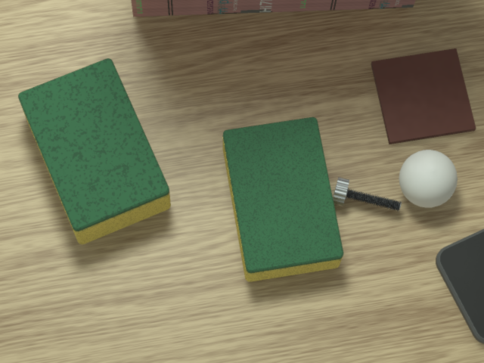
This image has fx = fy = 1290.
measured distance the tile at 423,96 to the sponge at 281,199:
137 mm
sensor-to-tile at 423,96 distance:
920 mm
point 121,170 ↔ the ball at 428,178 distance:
206 mm
